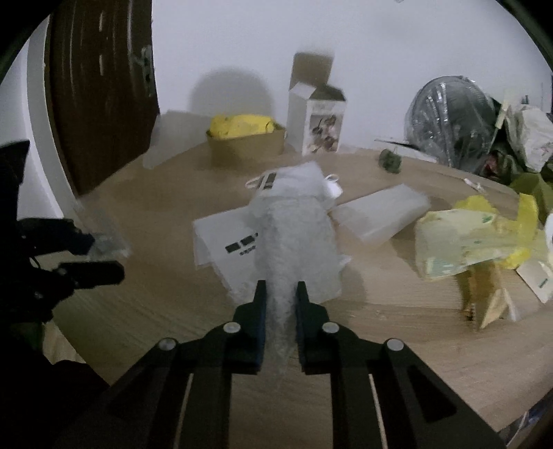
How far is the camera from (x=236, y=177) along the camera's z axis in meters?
0.352

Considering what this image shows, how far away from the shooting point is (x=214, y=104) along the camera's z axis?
593mm

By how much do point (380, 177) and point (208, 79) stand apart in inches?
23.45

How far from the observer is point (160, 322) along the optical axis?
15.6 cm

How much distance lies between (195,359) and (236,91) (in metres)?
0.714

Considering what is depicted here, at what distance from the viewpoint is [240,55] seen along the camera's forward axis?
1.586 feet

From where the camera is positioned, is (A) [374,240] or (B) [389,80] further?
(B) [389,80]

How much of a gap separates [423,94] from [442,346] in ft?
2.595

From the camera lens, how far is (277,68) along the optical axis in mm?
519

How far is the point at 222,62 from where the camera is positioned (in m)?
0.494

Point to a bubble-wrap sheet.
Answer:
[293, 238]

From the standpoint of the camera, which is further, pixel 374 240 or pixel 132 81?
pixel 132 81

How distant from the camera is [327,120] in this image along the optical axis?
375 millimetres

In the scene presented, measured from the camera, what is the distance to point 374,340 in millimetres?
143

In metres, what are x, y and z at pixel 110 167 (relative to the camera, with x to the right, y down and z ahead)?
(-0.716, -0.266, 0.656)

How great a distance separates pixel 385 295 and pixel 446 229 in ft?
0.273

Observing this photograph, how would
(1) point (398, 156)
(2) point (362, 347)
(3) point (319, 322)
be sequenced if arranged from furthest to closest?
(1) point (398, 156), (3) point (319, 322), (2) point (362, 347)

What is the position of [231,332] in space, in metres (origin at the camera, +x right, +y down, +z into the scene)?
(-0.019, 0.040, 0.075)
